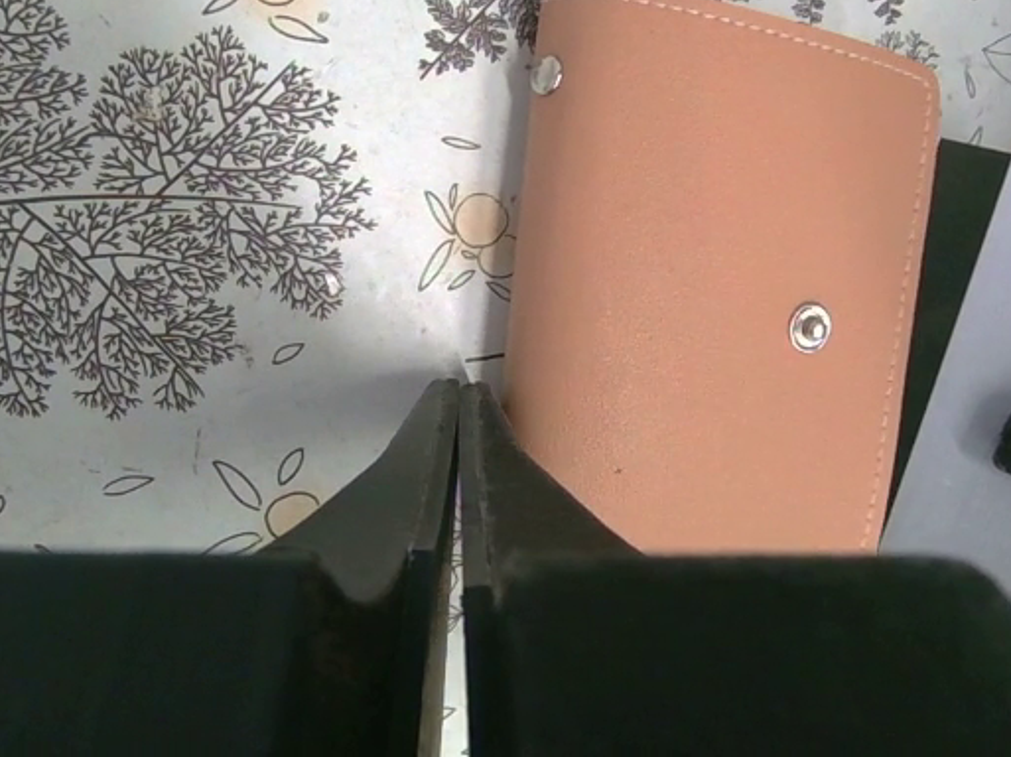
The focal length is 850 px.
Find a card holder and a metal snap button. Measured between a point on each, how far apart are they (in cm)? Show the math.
Card holder: at (732, 131), depth: about 14.3 cm
Metal snap button: at (808, 328), depth: about 15.0 cm
Offset across the image: about 3.7 cm
Depth offset = 15.0 - 14.3 = 0.7 cm
Straight-line distance = sqrt(offset across the image^2 + depth offset^2) = sqrt(3.7^2 + 0.7^2) = 3.8 cm
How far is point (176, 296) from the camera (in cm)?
13.7
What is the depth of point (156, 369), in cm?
13.7
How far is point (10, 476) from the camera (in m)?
0.13
